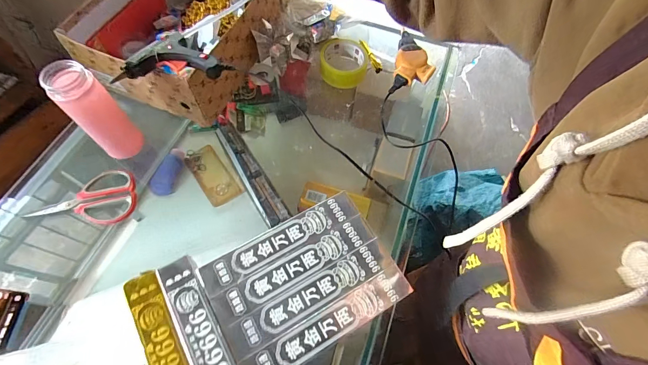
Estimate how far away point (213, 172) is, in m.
0.776
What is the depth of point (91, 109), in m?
0.452
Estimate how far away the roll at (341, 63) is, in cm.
64.5
